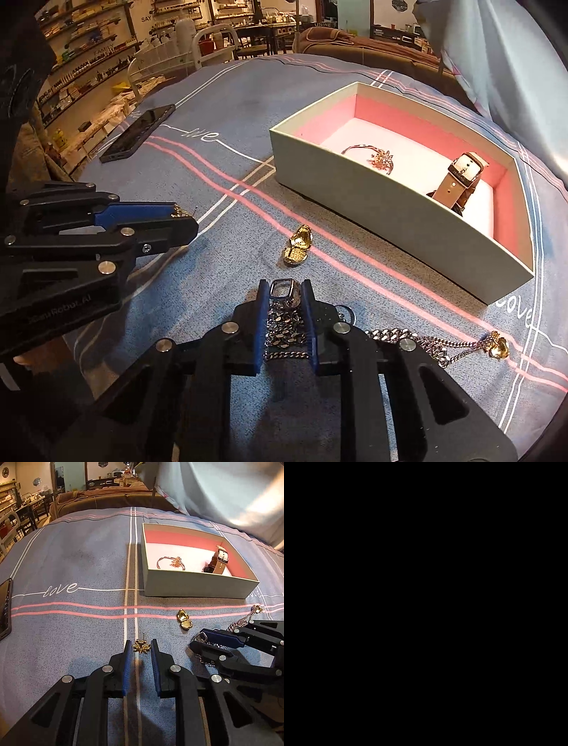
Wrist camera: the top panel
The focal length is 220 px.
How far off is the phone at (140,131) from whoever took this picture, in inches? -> About 10.5 in
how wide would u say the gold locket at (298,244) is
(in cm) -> About 1.5 cm
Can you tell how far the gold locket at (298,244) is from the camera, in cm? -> About 14.1 cm
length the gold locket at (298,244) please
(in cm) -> About 2.9 cm
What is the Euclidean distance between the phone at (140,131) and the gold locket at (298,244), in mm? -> About 317 mm
